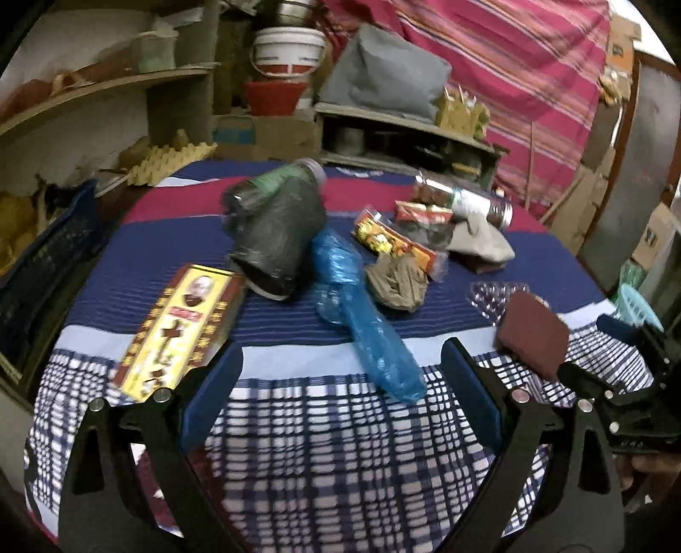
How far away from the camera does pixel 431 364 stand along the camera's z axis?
0.179 metres

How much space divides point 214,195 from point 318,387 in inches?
10.96

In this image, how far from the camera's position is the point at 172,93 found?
0.575m

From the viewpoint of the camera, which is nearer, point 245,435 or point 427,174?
point 245,435

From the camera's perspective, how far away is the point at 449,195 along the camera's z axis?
0.328 meters

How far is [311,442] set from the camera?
0.422ft

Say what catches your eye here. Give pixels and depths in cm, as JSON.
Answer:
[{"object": "dark roll", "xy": [281, 238], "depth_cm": 17.2}, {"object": "crumpled blue plastic bag", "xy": [362, 319], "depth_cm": 15.3}]

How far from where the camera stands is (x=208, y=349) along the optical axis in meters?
0.145

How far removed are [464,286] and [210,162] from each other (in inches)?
16.27

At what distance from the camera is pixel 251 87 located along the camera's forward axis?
0.681 m

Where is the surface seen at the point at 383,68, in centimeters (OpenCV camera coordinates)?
(15.9, -75.6, 75.4)

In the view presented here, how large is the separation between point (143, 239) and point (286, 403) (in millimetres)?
240

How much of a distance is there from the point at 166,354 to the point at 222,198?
0.170 metres

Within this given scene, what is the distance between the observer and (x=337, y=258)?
0.588 ft

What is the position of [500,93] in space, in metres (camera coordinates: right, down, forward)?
(0.861, -0.960, 0.973)

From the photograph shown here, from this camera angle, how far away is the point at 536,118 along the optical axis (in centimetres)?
104.9

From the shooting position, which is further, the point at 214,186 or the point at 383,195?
the point at 383,195
